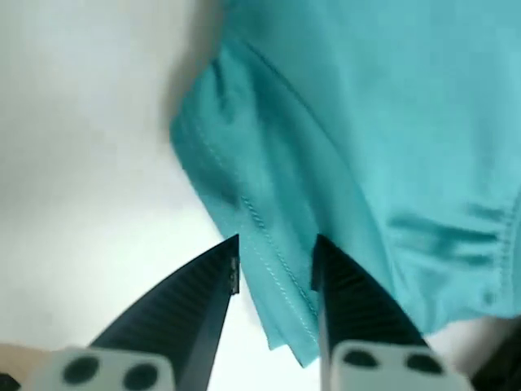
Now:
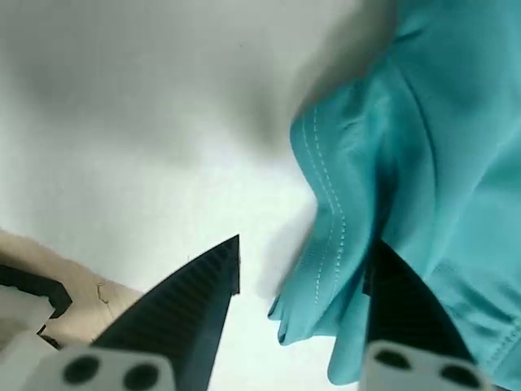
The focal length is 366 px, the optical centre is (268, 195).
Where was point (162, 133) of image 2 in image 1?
[36, 179]
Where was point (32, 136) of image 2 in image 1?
out of view
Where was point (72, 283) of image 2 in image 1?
[17, 373]
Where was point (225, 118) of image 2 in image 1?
[90, 142]
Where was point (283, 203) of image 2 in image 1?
[183, 205]
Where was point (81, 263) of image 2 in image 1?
[16, 347]
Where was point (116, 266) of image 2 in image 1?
[50, 338]
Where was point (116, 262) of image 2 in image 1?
[48, 333]
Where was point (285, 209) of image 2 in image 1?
[188, 211]
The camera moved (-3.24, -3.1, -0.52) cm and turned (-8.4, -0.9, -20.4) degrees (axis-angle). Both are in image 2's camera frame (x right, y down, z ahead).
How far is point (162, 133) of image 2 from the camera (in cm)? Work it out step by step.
In image 1: (36, 179)
Lens distortion: small
With the camera's turn undone = (36, 179) rotated by (8.4, 0.9, 20.4) degrees = (66, 44)
Parallax in x = 66 − 162 = -96 px
Pixels from centre = 66 − 268 = -202 px
Depth = (focal length × move right − pixels from centre × move ahead) / parallax = (366 × (-3.24) − (-202) × (-0.52)) / (-96) = (-1185.84 − 105.04) / (-96) = -1290.88 / (-96) = 13.4 cm
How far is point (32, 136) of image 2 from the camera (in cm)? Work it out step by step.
In image 1: out of view, so can't triangulate
Depth ≈ 14.3 cm
